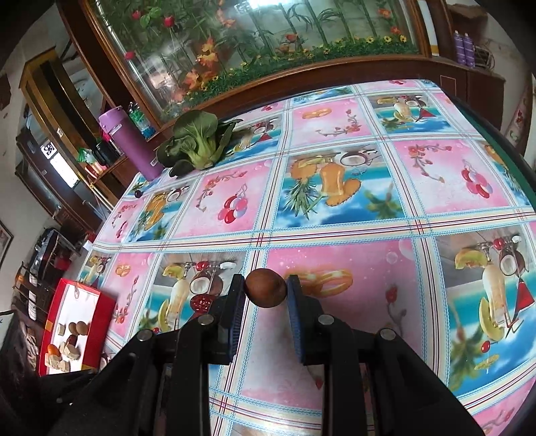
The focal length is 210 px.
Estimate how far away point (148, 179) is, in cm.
45.9
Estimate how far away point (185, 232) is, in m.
0.254
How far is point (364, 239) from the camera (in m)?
0.156
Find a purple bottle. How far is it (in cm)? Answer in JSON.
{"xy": [114, 121], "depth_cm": 33.2}
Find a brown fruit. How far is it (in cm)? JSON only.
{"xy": [265, 285], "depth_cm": 11.3}
